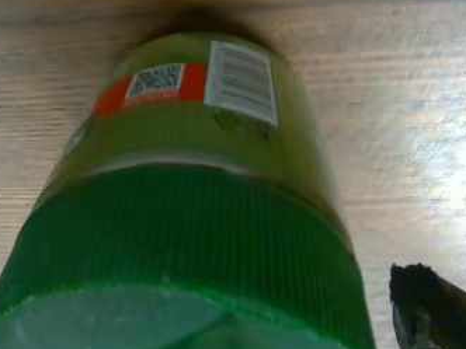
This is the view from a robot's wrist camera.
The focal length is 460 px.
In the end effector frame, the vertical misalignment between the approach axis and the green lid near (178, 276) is 31 mm up.
